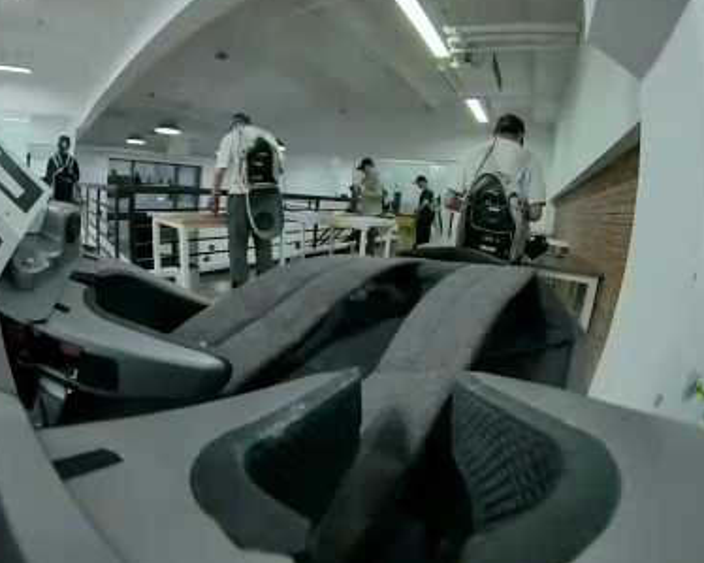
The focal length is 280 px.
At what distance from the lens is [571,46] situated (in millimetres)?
1678

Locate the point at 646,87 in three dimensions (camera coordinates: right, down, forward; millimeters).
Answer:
(788, -493, 399)

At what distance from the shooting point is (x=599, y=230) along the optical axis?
155.2 cm

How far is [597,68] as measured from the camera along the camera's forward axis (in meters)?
1.05

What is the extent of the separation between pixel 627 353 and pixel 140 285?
2.985 ft

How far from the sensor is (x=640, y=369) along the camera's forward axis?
428 millimetres

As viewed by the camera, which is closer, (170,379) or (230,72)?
(170,379)

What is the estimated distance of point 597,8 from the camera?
0.34m

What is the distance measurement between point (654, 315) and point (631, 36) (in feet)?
2.27

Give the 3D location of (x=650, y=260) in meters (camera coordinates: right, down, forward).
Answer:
(0.679, -0.014, 0.445)

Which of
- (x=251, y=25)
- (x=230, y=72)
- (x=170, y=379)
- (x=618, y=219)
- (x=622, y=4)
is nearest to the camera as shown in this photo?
(x=170, y=379)

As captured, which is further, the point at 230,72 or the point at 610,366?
the point at 230,72

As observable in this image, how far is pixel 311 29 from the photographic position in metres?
2.77

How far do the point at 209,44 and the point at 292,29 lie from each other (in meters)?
1.36

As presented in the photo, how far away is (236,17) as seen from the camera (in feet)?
8.30

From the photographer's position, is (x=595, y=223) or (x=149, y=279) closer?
(x=149, y=279)

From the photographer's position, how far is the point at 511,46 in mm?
2051

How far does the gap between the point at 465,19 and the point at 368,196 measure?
3167 millimetres

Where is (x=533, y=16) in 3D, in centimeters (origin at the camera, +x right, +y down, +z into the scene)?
(183.1, -271.7, 176.1)

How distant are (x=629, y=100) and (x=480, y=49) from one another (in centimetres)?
253.0

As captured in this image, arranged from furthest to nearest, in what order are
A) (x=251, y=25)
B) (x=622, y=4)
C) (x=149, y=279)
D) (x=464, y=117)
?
(x=464, y=117)
(x=251, y=25)
(x=622, y=4)
(x=149, y=279)

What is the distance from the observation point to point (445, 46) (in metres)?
2.45

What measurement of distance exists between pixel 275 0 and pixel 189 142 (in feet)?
14.87
